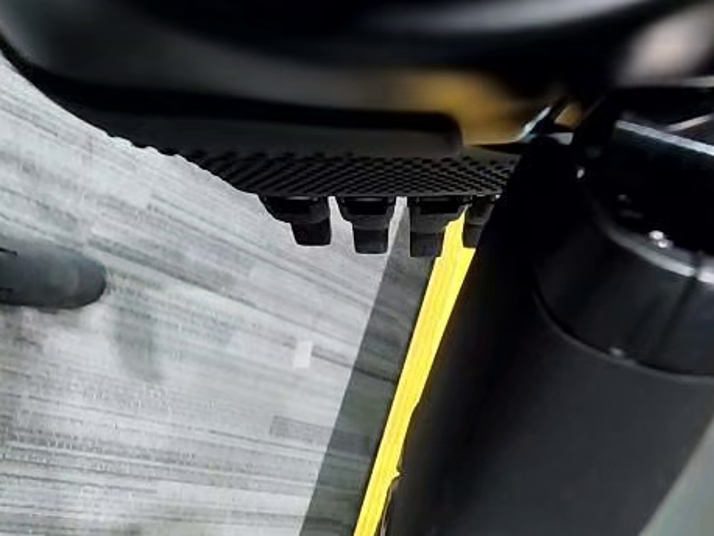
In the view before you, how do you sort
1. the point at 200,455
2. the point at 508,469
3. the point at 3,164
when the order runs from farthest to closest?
1. the point at 200,455
2. the point at 3,164
3. the point at 508,469

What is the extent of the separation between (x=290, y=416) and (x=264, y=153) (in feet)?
2.051

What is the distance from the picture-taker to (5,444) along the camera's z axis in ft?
1.660

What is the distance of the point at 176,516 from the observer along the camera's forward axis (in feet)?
1.892

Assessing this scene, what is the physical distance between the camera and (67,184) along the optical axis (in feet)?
1.794

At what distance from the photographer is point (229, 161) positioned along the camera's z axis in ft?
0.289

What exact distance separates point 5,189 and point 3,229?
42mm

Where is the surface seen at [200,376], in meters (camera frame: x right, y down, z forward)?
(-0.191, 0.135, 0.600)

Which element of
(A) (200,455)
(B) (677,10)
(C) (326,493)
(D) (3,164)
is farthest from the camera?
(C) (326,493)

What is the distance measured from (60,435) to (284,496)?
27.9 cm

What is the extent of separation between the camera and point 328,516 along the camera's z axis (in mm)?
677

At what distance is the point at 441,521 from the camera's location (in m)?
0.068

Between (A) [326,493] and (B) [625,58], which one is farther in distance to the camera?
(A) [326,493]

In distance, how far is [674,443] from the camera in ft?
0.189

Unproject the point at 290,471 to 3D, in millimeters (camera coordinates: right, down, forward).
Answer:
(-90, 282, 651)

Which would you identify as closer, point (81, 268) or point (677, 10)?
point (677, 10)

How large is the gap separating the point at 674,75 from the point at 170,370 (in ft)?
2.001

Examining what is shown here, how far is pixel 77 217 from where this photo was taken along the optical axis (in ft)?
1.801

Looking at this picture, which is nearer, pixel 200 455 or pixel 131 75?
pixel 131 75

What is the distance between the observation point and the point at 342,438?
0.693 m

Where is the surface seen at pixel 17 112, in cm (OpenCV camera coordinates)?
(-34.7, -15.9, 52.9)

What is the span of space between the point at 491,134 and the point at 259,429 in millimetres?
632
